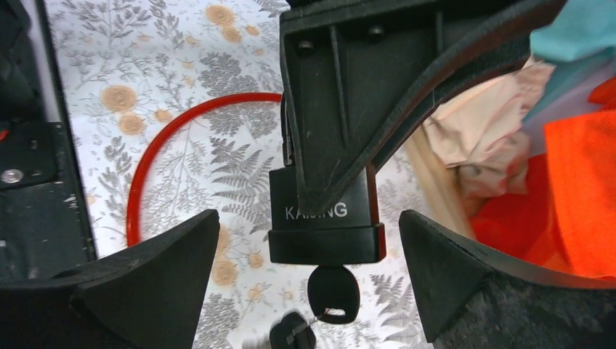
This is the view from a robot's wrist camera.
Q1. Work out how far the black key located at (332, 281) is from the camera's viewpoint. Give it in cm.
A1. Approx. 14.9cm

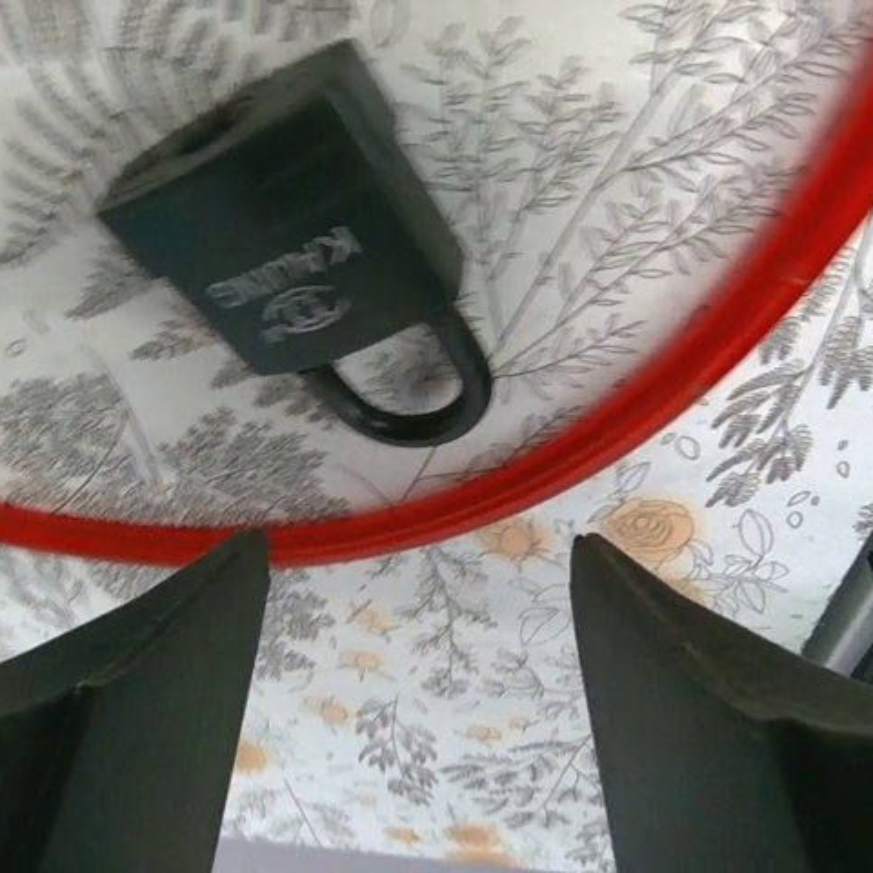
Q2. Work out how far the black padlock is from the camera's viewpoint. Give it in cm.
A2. Approx. 13.4cm

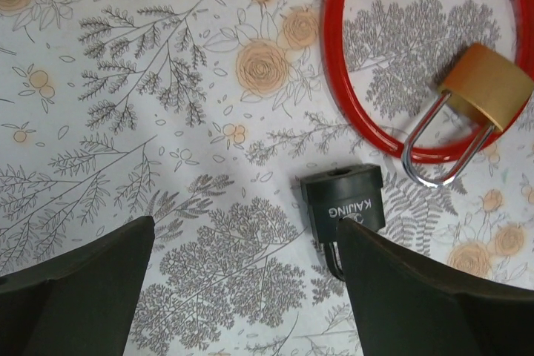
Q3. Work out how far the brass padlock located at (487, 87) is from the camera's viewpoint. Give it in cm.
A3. Approx. 23.0cm

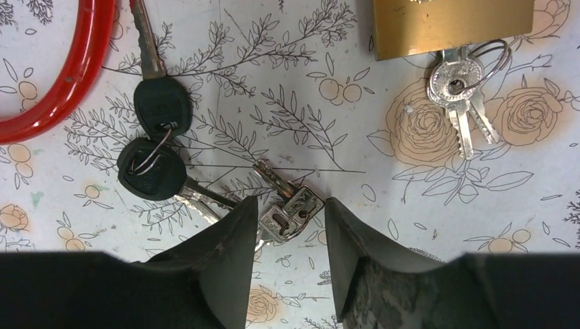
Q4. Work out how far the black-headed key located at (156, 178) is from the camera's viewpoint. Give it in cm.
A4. Approx. 13.8cm

